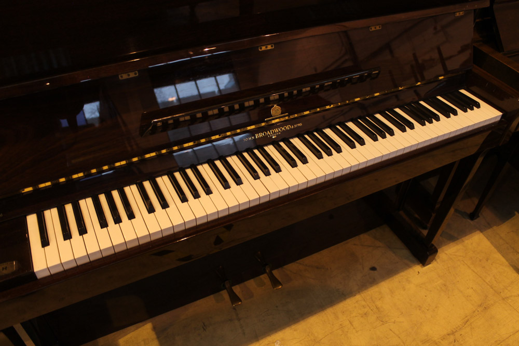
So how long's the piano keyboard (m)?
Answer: 1.050 meters
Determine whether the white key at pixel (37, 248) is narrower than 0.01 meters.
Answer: nope
